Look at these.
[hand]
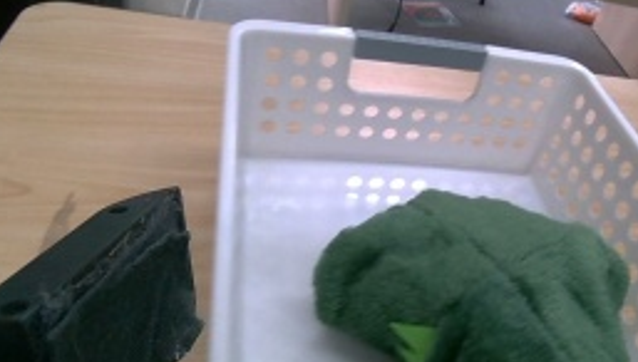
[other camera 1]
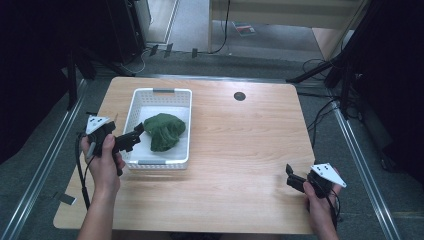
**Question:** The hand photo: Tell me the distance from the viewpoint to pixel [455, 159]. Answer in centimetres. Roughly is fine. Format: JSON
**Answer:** {"value_cm": 35}

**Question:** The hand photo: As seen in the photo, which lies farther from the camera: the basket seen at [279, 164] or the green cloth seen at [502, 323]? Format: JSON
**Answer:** {"value": "basket"}

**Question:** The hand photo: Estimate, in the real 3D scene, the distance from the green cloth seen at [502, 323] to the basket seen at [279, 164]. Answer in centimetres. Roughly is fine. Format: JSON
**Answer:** {"value_cm": 18}

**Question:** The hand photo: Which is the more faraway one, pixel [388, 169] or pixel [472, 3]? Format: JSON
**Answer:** {"value": "pixel [472, 3]"}

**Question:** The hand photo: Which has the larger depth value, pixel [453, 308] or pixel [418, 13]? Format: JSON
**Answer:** {"value": "pixel [418, 13]"}

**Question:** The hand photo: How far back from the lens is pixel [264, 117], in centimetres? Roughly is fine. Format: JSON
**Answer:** {"value_cm": 32}

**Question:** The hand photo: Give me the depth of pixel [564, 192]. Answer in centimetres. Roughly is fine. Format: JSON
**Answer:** {"value_cm": 32}

